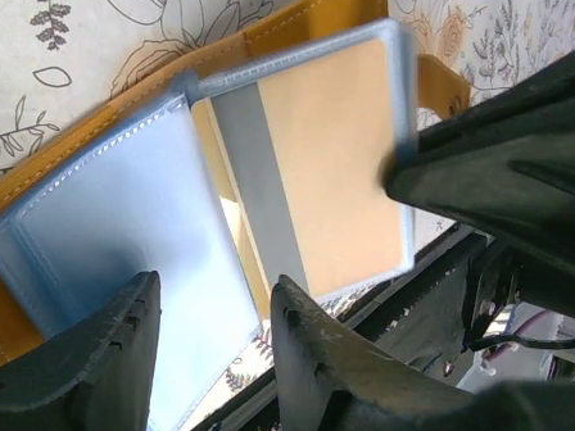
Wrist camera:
camera-to-pixel <338, 95> distance:
6.0 inches.
camera-to-pixel <93, 82> distance:
5.0 inches.
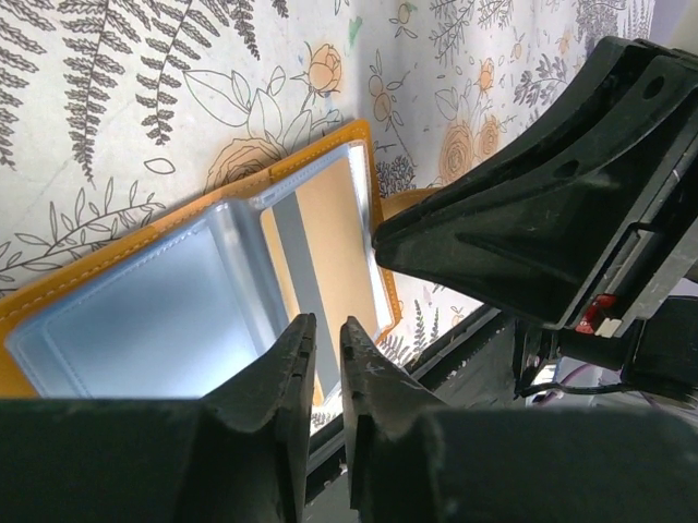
camera-to-pixel <638, 275> distance:
6.8 inches.
camera-to-pixel <17, 197> distance:
4.2 inches.
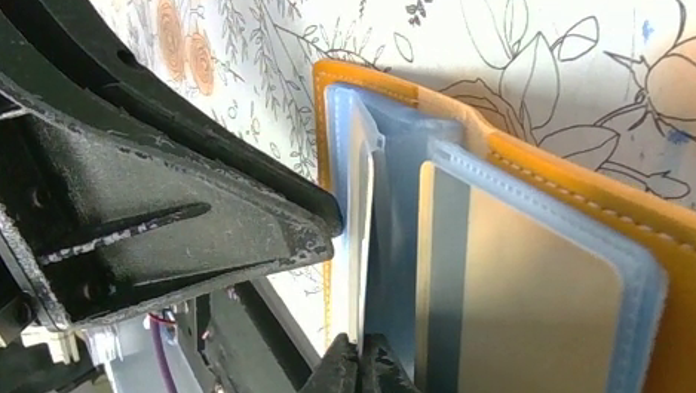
camera-to-pixel <257, 22> distance:
9.1 inches.
camera-to-pixel <524, 91> distance:
5.1 inches.
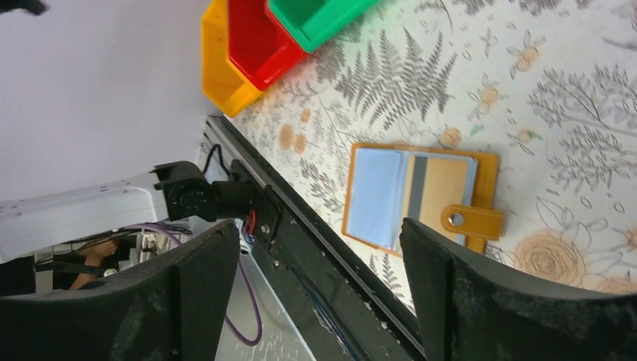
camera-to-pixel <453, 203> distance:
10.1 inches.
camera-to-pixel <204, 254> distance:
4.1 inches.
